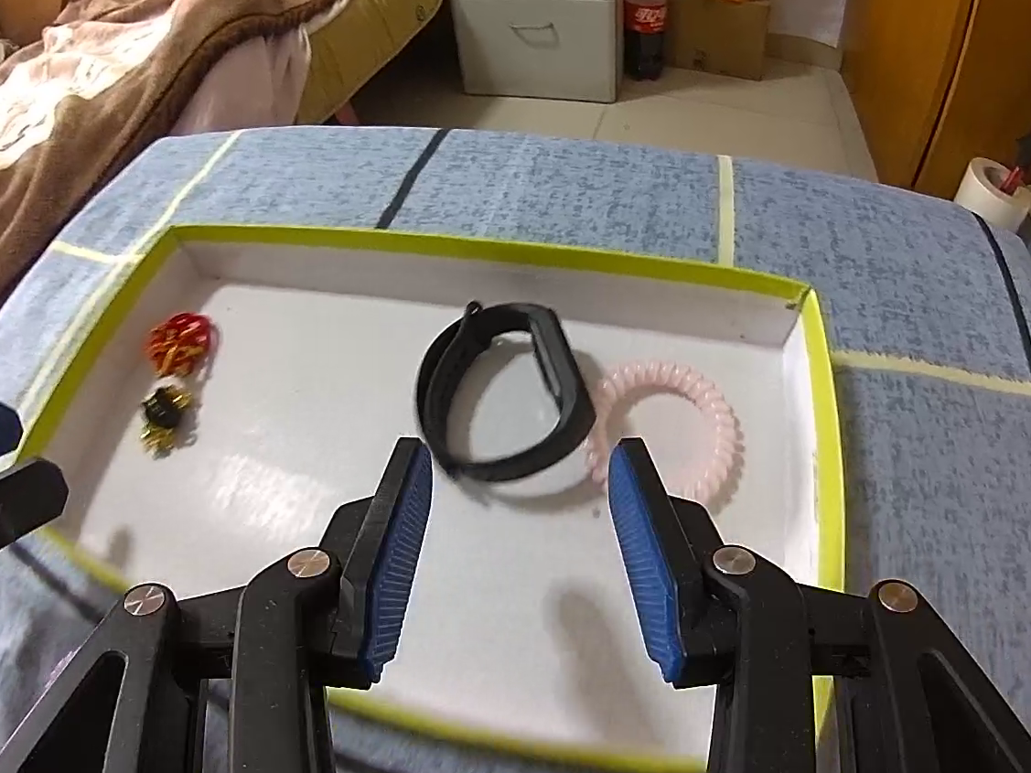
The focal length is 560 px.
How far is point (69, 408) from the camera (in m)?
0.178
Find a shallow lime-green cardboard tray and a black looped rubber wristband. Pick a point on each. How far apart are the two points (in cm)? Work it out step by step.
Shallow lime-green cardboard tray: at (791, 292), depth ≈ 17.6 cm
Black looped rubber wristband: at (461, 341), depth ≈ 19.1 cm
Difference across the image ≈ 11.4 cm
Depth difference = 19.1 - 17.6 = 1.5 cm
Distance = √(difference across the image² + depth difference²) = √(11.4² + 1.5²) = 11.5 cm
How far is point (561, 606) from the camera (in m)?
0.145
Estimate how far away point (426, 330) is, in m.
0.215
